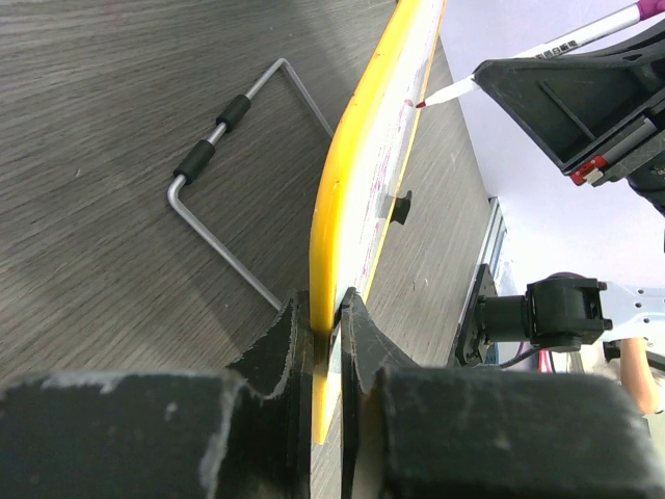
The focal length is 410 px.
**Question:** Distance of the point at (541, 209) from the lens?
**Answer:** ~29.9 inches.

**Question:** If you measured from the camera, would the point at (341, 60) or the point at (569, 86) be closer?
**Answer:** The point at (569, 86).

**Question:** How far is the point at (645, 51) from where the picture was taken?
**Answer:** ~8.7 inches.

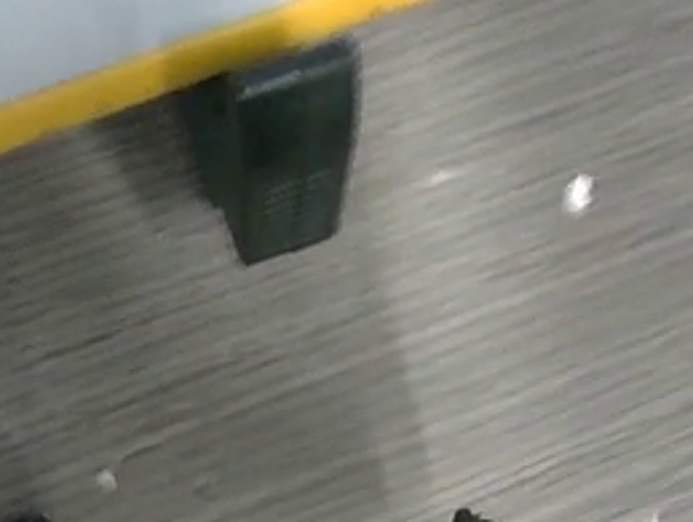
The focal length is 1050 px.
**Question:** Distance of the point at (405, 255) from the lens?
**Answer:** ~6.1 inches.

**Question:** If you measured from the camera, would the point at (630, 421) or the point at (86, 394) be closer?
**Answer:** The point at (86, 394).

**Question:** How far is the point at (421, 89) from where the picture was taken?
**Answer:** ~5.8 inches.

